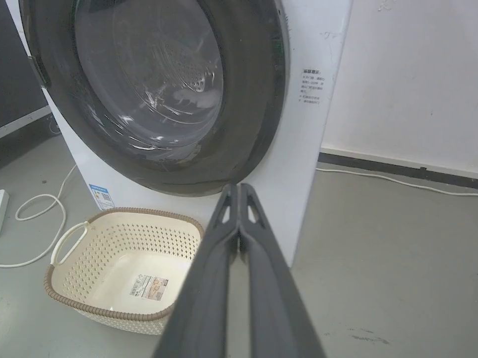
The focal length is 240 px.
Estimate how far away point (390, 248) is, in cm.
67.6
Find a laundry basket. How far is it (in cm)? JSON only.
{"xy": [115, 279], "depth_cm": 61.9}
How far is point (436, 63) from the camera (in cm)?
69.0
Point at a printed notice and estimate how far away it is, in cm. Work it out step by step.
Position in the image: (148, 287)
Endpoints: (133, 284), (165, 290)
Size in the image = √((165 - 133)² + (290 - 284)²) = 33 px
True size ≈ 8.4 cm
Depth = focal length × true size / size in the image = 240 × 8.4 / 33 = 61.1 cm
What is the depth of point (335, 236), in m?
0.716
